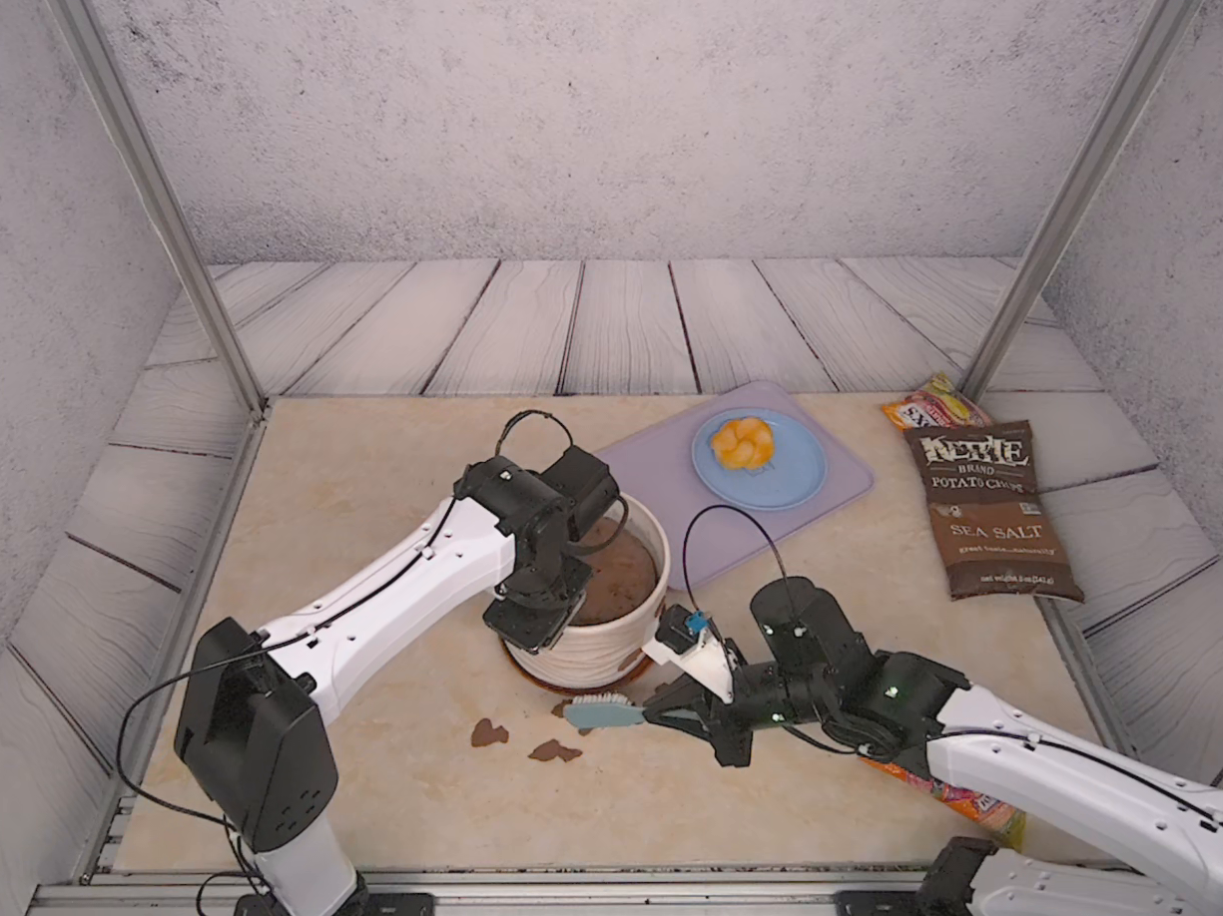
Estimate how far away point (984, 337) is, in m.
1.171
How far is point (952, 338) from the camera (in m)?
1.188
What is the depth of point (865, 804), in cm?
83.6
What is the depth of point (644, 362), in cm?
122.1
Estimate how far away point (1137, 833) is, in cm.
45.4
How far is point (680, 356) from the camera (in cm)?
121.0
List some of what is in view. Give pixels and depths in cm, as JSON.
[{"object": "brown Kettle chips bag", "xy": [977, 480], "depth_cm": 107.3}, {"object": "small brown mud flake", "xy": [550, 748], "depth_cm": 87.1}, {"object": "blue round plate", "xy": [795, 474], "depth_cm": 112.6}, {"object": "golden knotted bread roll", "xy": [743, 444], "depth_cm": 112.3}, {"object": "orange snack packet at back", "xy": [936, 403], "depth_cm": 118.0}, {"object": "lilac plastic tray", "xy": [842, 477], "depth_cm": 111.9}]
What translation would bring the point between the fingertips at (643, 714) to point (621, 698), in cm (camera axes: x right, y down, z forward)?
-2.0, -0.7, 2.6
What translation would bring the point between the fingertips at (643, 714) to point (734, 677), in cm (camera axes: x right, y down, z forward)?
7.6, -5.6, -6.2
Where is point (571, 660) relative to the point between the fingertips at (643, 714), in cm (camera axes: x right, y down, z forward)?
-7.0, -2.6, 10.3
